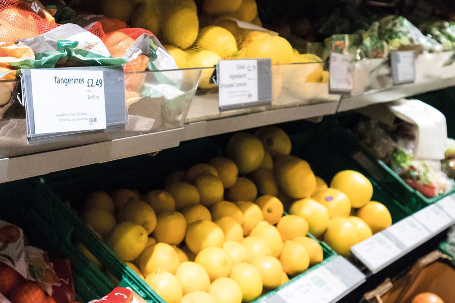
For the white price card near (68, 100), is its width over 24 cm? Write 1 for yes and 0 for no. 0
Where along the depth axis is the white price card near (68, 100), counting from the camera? About 87.8 cm
